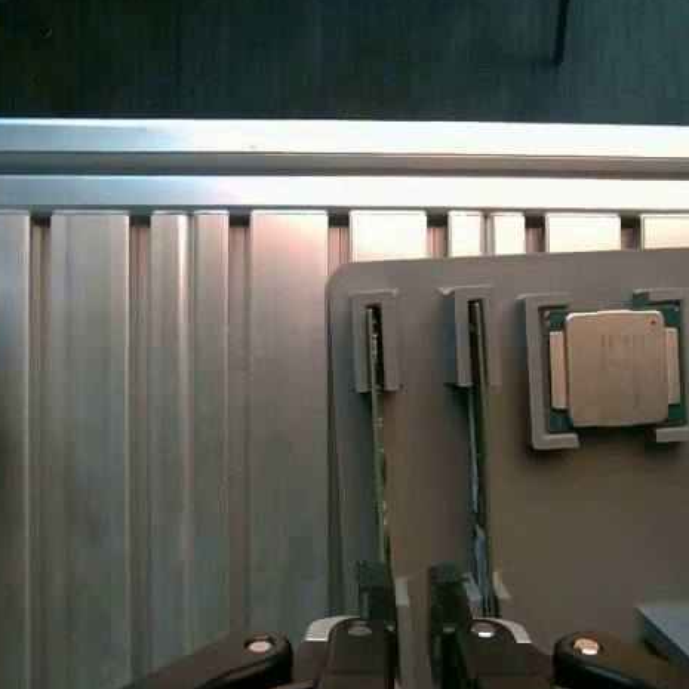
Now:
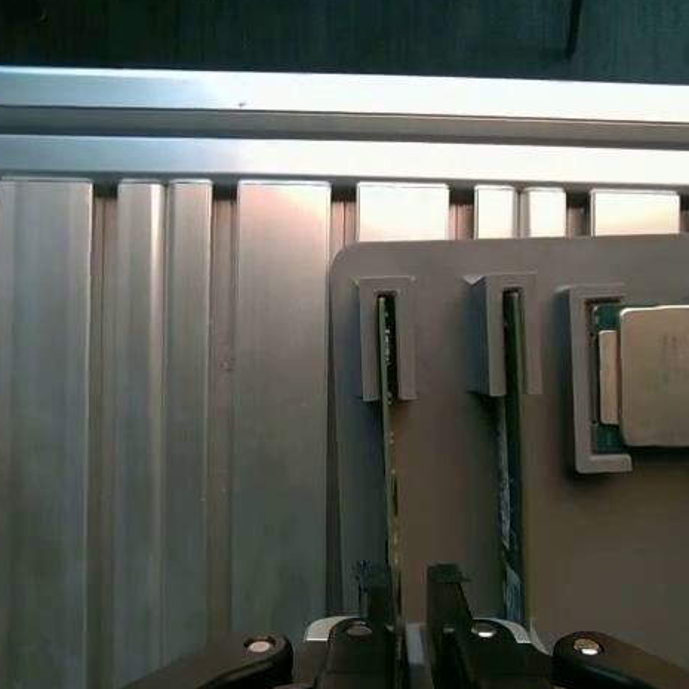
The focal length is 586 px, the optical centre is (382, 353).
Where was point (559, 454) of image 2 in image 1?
[519, 433]
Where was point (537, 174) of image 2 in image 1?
[500, 201]
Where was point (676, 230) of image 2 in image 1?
[617, 246]
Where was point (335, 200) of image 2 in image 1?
[332, 226]
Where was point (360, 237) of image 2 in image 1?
[353, 257]
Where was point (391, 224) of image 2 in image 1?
[379, 244]
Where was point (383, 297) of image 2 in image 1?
[370, 308]
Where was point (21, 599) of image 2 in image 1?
[75, 562]
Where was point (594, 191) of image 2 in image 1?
[548, 215]
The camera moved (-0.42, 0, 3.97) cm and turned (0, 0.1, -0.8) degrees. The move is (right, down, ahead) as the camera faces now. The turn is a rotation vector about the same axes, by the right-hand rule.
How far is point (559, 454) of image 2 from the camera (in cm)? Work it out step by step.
Same point in image 1: (519, 433)
Lens distortion: small
With the camera's turn undone = (519, 433) rotated by (0, -0.1, 0.8) degrees = (517, 435)
Parallax in x = 517 - 559 = -42 px
Pixels from centre = 517 - 382 = 135 px
Depth = (focal length * move right - pixels from centre * move ahead) / parallax = (586 * (-0.42) - 135 * 3.97) / (-42) = (-246.12 - 535.95) / (-42) = -782.07 / (-42) = 18.6 cm
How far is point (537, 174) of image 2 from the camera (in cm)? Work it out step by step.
Same point in image 1: (500, 201)
Lens distortion: small
With the camera's turn undone = (500, 201) rotated by (0, -0.1, 0.8) degrees = (501, 203)
Parallax in x = 501 - 537 = -36 px
Pixels from centre = 501 - 382 = 119 px
Depth = (focal length * move right - pixels from centre * move ahead) / parallax = (586 * (-0.42) - 119 * 3.97) / (-36) = (-246.12 - 472.43) / (-36) = -718.55 / (-36) = 20.0 cm
